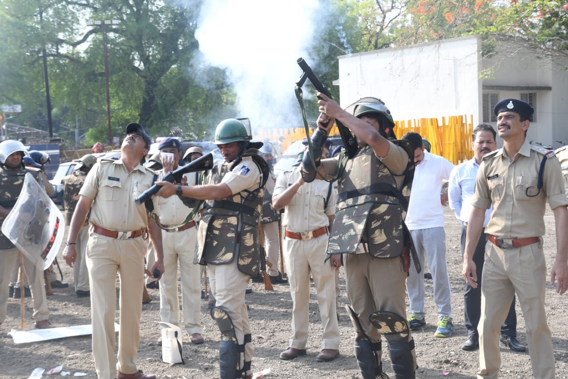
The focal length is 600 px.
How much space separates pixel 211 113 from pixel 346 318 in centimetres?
3227

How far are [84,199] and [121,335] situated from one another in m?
1.24

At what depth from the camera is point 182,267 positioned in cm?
680

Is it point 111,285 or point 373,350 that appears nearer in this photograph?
point 373,350

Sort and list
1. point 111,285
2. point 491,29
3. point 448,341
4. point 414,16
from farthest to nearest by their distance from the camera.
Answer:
point 491,29 > point 414,16 > point 448,341 > point 111,285

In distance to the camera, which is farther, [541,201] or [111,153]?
[111,153]

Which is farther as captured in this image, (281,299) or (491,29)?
(491,29)

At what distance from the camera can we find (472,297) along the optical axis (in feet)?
19.1

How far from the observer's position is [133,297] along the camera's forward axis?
528 cm

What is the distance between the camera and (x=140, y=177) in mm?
5387

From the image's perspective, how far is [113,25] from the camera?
37.4 meters

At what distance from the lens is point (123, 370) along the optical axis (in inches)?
209

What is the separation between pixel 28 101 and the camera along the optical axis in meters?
40.5

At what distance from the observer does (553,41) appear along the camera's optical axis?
22094 mm

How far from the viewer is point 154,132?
38.9 m

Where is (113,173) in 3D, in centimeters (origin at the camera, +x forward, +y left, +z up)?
(528, 151, 15)

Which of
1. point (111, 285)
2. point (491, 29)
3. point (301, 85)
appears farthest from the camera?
point (491, 29)

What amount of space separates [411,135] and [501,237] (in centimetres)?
182

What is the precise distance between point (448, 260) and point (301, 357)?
5137mm

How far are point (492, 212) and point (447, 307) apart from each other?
2.10 metres

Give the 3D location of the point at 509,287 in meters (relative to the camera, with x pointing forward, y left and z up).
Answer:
(4.46, -1.69, -0.73)

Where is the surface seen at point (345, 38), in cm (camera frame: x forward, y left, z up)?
(3862, -398, 977)

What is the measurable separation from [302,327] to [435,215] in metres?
1.92
